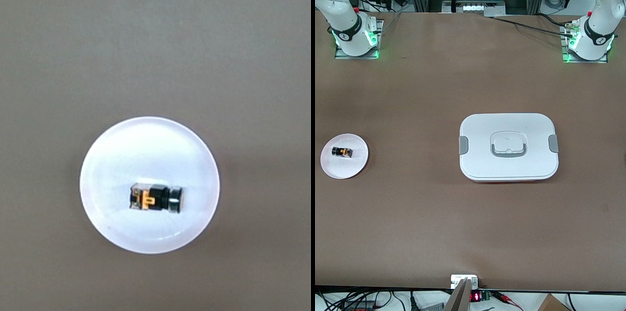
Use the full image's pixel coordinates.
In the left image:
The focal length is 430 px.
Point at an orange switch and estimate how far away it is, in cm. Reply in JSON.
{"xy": [154, 198], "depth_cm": 54.8}
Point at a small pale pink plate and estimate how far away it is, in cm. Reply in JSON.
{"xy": [109, 227], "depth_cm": 59.3}
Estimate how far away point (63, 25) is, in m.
0.531
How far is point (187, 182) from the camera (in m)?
0.576
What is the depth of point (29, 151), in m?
0.577
